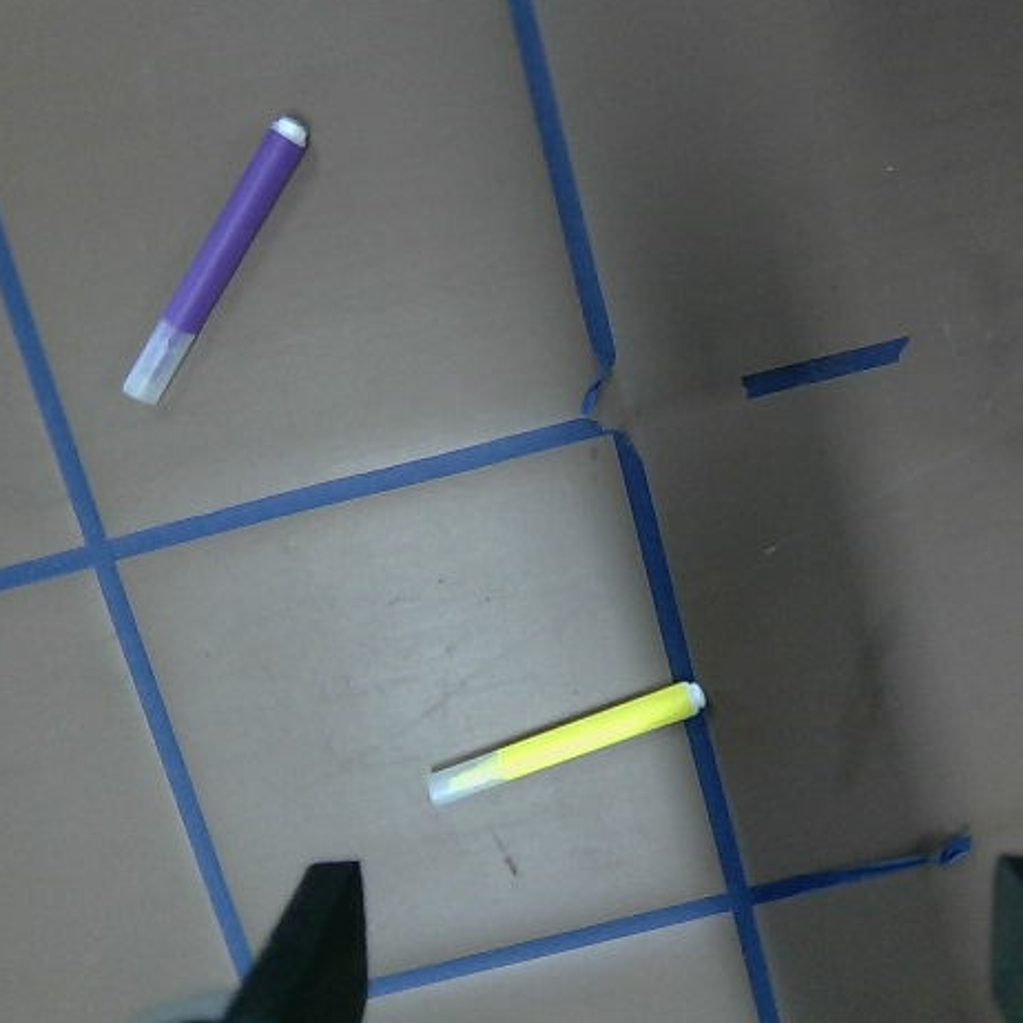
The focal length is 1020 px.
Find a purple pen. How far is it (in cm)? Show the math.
Pixel: (284, 142)
Opposite edges: (136, 397), (298, 120)
Size in the image = sqrt((298 - 136)**2 + (397 - 120)**2) = 321 px
True size ~ 13.7 cm
Depth = focal length * true size / size in the image = 1020 * 13.7 / 321 = 43.5 cm
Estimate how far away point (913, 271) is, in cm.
44.3
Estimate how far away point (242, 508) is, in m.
0.455
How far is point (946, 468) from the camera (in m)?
0.458
